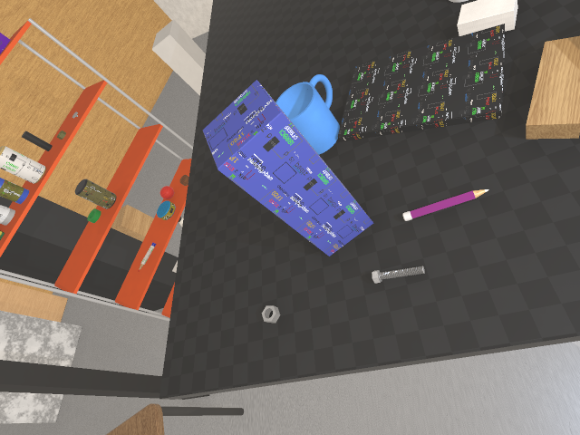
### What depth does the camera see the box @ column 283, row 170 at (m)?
0.29

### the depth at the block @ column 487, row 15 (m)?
0.41

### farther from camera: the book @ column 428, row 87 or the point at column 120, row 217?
point at column 120, row 217

